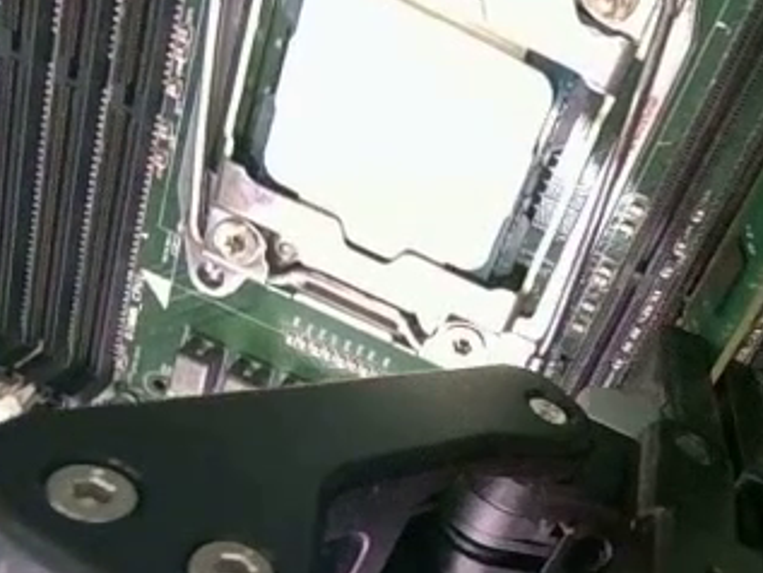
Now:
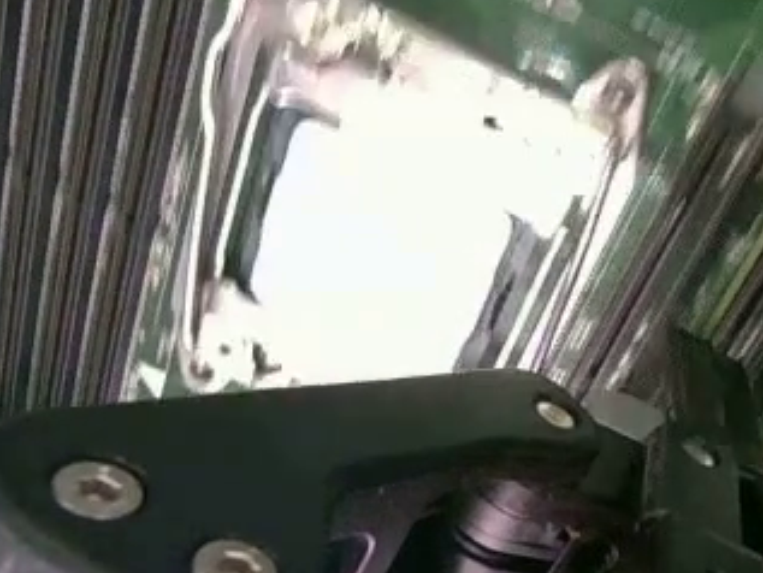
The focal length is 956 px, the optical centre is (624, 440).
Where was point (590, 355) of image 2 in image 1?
[640, 245]
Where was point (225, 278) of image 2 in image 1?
[234, 163]
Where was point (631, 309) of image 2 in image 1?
[688, 187]
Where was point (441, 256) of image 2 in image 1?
[476, 125]
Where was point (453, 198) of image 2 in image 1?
[489, 54]
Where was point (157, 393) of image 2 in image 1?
[163, 301]
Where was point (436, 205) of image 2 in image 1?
[470, 63]
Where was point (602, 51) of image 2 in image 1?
out of view
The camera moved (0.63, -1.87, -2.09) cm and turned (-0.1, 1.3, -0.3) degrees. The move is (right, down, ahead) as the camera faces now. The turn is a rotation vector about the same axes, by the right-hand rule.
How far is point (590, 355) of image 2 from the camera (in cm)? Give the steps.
In image 1: (640, 245)
Lens distortion: small
Without the rotation = (640, 245) rotated by (0.1, -1.3, 0.3) degrees = (619, 243)
Disparity in y = 243 - 355 = -112 px
Pixels from centre = 243 - 440 = -197 px
Depth = (focal length * move down - pixels from centre * move ahead) / disparity = (956 * (-1.87) - (-197) * (-2.09)) / (-112) = (-1787.72 - 411.73) / (-112) = -2199.45 / (-112) = 19.6 cm
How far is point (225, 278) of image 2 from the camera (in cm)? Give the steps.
In image 1: (234, 163)
Lens distortion: small
Without the rotation = (234, 163) rotated by (0.1, -1.3, 0.3) degrees = (210, 156)
Disparity in y = 156 - 278 = -122 px
Pixels from centre = 156 - 440 = -284 px
Depth = (focal length * move down - pixels from centre * move ahead) / disparity = (956 * (-1.87) - (-284) * (-2.09)) / (-122) = (-1787.72 - 593.56) / (-122) = -2381.28 / (-122) = 19.5 cm
